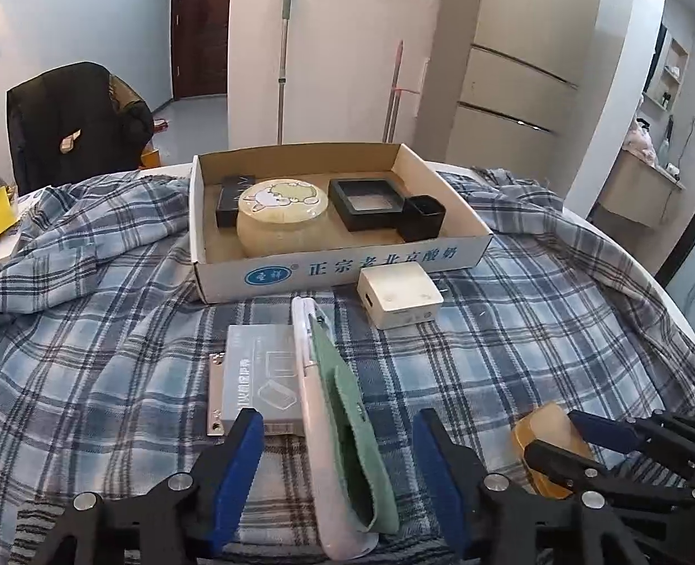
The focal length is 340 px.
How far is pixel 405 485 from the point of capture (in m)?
0.154

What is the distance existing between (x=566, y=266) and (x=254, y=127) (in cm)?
158.6

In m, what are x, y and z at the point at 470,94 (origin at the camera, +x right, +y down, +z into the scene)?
(0.461, -0.721, 1.098)

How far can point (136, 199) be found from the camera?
289mm

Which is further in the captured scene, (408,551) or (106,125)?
(106,125)

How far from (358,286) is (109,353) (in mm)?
184

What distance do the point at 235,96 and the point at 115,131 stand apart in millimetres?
610

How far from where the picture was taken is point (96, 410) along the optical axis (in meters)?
0.150

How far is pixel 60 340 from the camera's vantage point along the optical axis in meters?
0.185

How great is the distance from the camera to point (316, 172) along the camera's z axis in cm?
37.9

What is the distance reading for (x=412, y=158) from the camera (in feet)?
1.222

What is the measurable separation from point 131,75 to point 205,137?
119.2 centimetres

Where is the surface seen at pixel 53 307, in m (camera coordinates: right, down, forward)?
(-0.240, 0.011, 0.205)

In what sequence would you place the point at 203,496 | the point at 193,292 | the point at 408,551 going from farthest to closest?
the point at 193,292, the point at 408,551, the point at 203,496

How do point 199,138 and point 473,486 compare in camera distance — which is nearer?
point 473,486

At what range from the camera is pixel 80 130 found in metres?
0.926

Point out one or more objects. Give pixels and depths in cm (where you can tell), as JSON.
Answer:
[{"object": "black jacket", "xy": [71, 123]}, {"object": "round cream tin", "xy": [280, 218], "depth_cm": 23.5}, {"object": "green snap pouch", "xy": [355, 441]}, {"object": "white adapter", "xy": [400, 296], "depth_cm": 23.0}, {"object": "mop", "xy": [288, 2]}, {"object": "silver flat pack", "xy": [255, 386], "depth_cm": 16.7}]

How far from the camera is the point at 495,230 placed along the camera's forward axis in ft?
1.213
